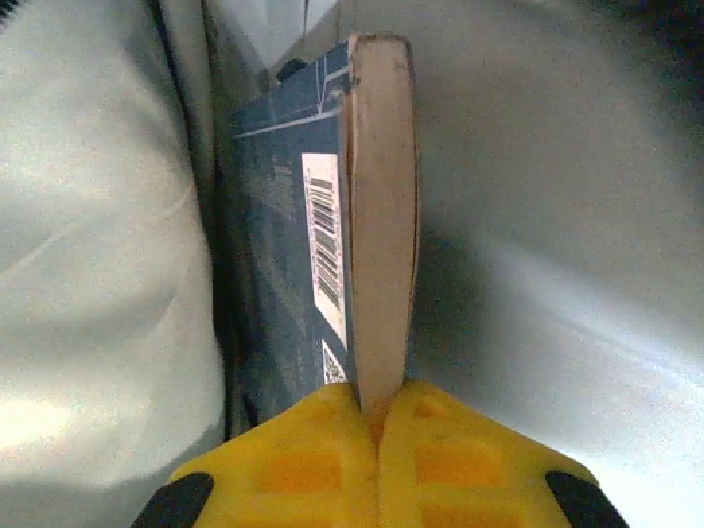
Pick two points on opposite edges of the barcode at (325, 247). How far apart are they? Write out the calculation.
Actual span ~ 3.0 cm
Opposite edges: (319, 154), (330, 325)
Span in the image = sqrt((330 - 319)**2 + (325 - 154)**2) = 171 px
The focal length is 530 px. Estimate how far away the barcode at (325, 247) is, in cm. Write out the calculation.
Depth = focal length * actual span / span in the image = 530 * 3.0 / 171 = 9.3 cm
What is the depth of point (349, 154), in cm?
7.7
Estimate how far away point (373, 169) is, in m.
0.08
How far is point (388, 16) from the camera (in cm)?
13.8
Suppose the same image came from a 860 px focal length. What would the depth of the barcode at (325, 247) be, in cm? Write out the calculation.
Depth = focal length * actual span / span in the image = 860 * 3.0 / 171 = 15.1 cm
